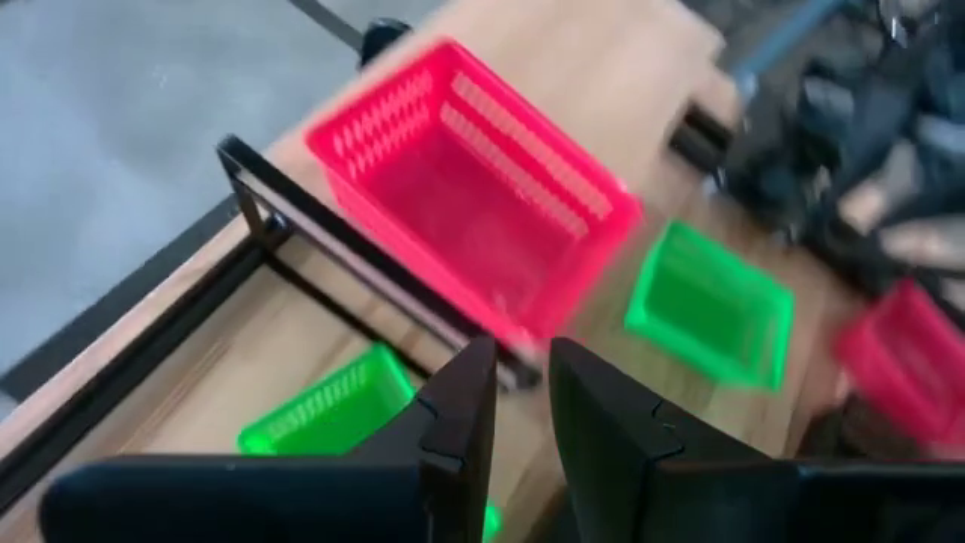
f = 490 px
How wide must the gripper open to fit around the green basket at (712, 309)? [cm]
15.5 centimetres
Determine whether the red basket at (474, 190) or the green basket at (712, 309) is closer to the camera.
the red basket
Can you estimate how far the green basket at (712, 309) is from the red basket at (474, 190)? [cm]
33.4 centimetres
